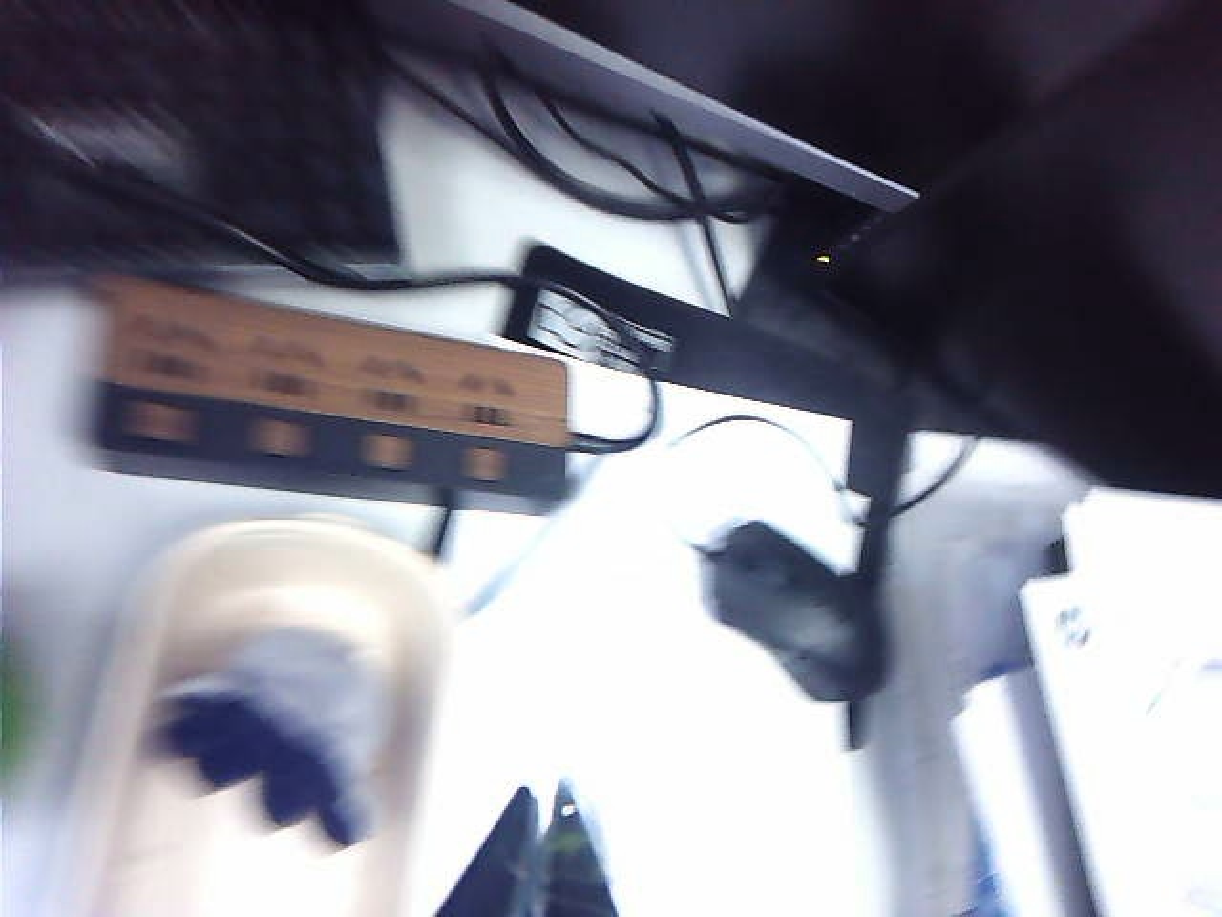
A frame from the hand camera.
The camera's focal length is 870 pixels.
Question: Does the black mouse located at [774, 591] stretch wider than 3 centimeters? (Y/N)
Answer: Y.

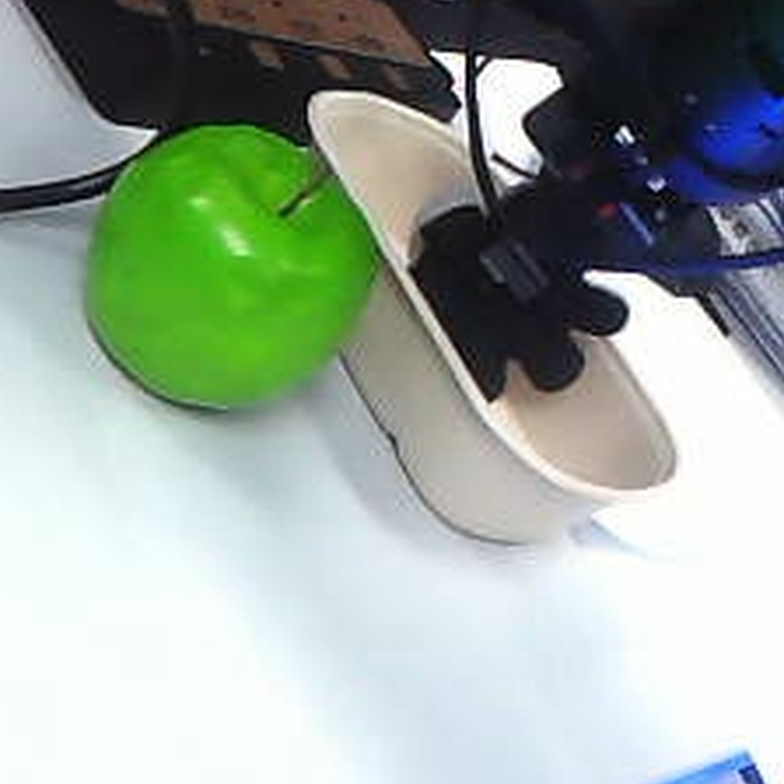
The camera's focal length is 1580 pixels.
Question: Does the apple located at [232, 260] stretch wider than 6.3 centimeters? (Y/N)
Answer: Y.

